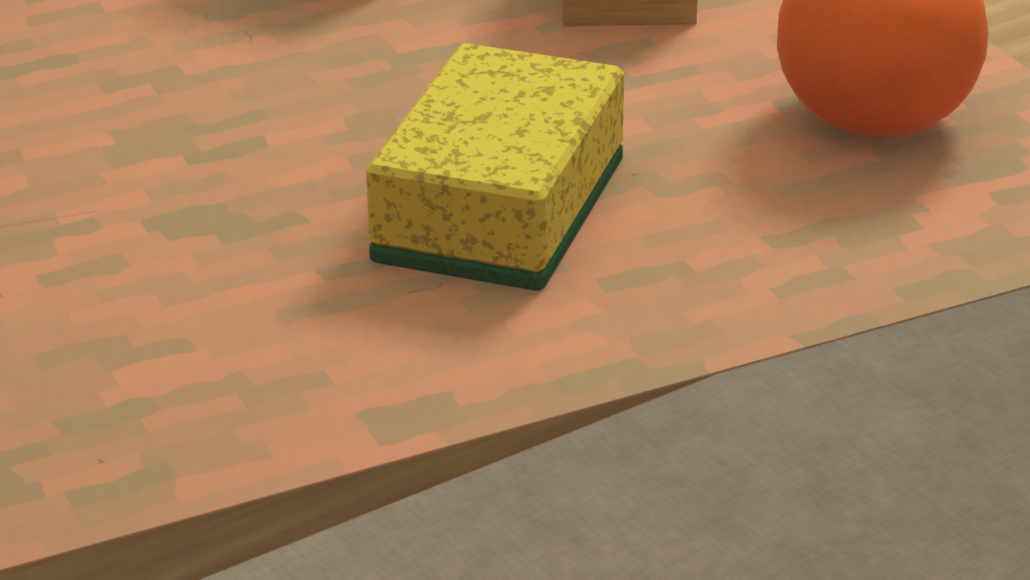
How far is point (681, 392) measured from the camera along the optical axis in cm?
223.6

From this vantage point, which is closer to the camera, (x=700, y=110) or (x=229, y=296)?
(x=229, y=296)

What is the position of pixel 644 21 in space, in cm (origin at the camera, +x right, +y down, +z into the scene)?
(4.6, -9.6, 97.4)

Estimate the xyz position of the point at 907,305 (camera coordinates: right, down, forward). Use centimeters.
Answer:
(11.8, 0.5, 81.8)

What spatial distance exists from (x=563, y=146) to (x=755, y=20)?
17.1cm

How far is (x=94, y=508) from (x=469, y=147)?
6.77 inches

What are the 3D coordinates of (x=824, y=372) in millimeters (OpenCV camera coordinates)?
(257, 68, 2260)

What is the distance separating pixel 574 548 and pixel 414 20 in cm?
112.5

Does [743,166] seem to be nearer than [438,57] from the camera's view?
Yes

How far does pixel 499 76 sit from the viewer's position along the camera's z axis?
0.87 meters

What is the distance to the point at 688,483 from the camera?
6.987 ft

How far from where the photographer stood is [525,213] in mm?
811

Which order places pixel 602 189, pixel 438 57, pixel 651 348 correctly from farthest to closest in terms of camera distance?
pixel 438 57, pixel 602 189, pixel 651 348

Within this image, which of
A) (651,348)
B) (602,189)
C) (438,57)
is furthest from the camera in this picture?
(438,57)

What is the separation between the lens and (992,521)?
2.09 m

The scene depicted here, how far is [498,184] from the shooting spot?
2.662ft

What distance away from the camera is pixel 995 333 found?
2.31 meters

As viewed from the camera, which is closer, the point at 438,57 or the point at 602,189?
the point at 602,189

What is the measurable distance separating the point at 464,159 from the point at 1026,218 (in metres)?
0.18

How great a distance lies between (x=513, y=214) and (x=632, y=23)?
0.18 m

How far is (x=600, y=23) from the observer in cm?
97.4

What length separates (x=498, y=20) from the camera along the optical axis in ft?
3.21

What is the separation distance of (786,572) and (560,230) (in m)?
1.24
